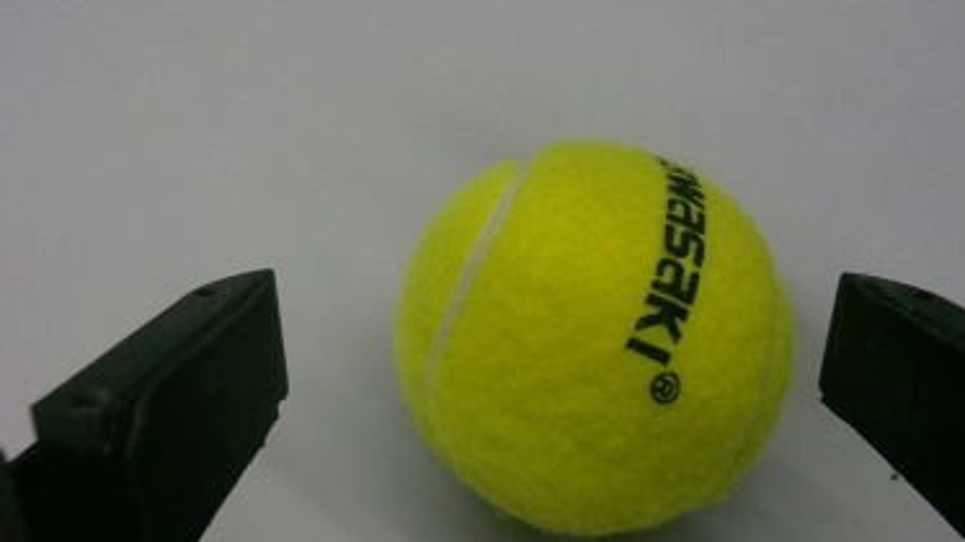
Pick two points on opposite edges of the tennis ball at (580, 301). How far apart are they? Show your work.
Physical size ≈ 5.8 cm
Edge pixels: (533, 158), (655, 525)
Size in pixels = √((655 - 533)² + (525 - 158)²) = 387 px
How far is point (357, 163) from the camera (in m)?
0.161
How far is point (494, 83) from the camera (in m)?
0.172
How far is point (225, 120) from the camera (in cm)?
17.0
